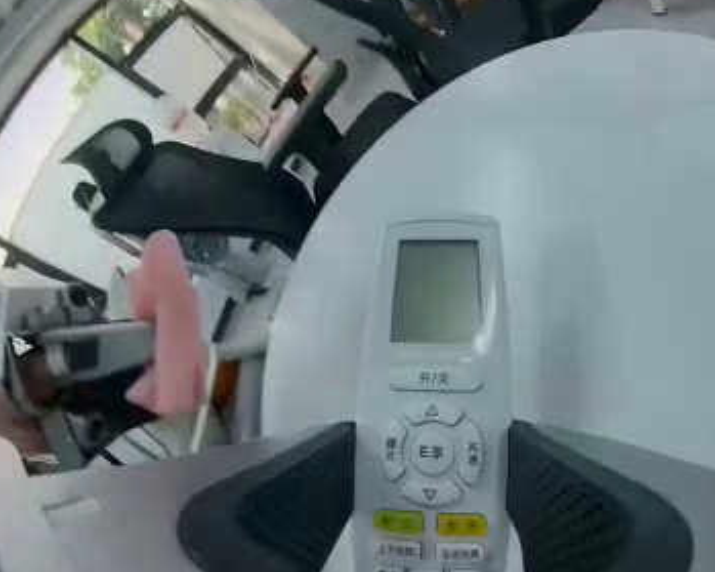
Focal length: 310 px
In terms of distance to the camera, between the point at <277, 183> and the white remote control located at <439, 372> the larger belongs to the point at <277, 183>.
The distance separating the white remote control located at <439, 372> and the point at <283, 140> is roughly 56.4 centimetres.
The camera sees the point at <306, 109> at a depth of 51.2 centimetres.
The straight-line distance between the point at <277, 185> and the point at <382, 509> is 98.2 centimetres.
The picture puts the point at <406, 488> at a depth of 8.7 centimetres.
